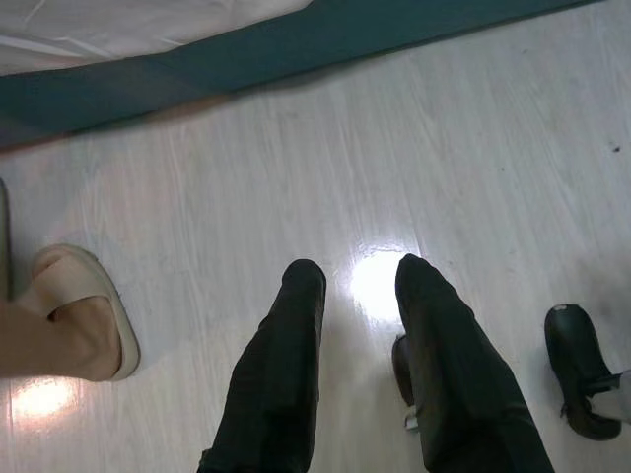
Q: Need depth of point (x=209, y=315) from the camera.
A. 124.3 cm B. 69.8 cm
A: B
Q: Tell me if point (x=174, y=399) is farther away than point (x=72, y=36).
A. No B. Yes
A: B
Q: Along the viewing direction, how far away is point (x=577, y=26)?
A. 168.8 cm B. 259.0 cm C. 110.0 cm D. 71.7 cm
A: D
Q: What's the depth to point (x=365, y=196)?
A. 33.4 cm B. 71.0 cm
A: B
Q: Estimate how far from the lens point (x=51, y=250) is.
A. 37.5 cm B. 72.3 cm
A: B
